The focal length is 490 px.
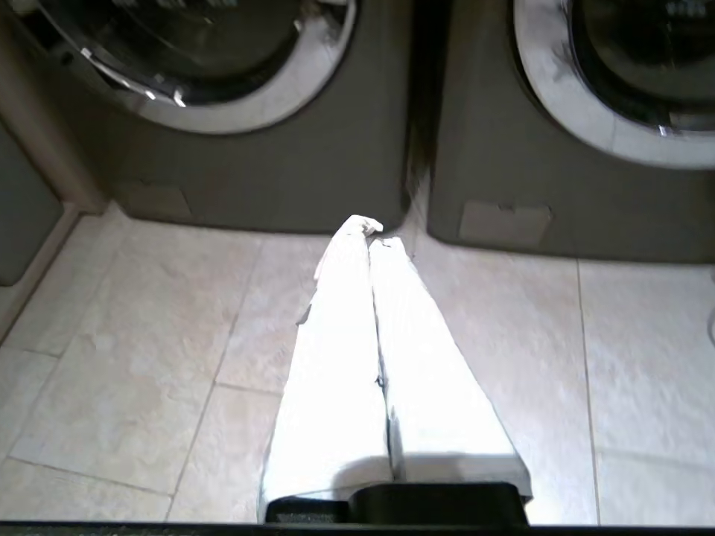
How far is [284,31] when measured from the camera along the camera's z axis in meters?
0.69

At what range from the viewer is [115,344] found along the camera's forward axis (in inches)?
37.44

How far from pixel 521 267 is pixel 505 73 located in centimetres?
44.3

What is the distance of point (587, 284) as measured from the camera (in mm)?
995

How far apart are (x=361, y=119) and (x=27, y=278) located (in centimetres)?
81.5

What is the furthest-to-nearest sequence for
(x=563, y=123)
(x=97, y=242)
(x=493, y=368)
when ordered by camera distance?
(x=97, y=242) > (x=493, y=368) > (x=563, y=123)

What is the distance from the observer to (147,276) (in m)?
1.04

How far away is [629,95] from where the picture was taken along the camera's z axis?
28.59 inches

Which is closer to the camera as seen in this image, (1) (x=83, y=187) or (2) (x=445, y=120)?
(2) (x=445, y=120)

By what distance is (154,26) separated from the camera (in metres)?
0.72

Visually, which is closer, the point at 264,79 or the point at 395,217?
the point at 264,79

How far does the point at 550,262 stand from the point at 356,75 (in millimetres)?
568

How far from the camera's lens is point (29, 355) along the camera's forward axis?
948 millimetres

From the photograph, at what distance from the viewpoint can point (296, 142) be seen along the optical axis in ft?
2.81

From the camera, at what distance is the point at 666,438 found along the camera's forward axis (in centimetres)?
82.0

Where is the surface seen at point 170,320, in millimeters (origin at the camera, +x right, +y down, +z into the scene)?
(-393, 109, 976)

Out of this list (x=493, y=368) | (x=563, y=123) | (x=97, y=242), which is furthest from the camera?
(x=97, y=242)

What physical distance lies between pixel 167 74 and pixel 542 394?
0.85 meters

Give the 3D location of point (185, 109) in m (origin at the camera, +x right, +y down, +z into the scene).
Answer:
(-0.296, -0.272, 0.804)

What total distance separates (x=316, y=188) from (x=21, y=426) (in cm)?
73.3

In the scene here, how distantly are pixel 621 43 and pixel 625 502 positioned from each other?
675 mm

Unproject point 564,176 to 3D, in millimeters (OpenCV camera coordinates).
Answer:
(349, -156, 845)
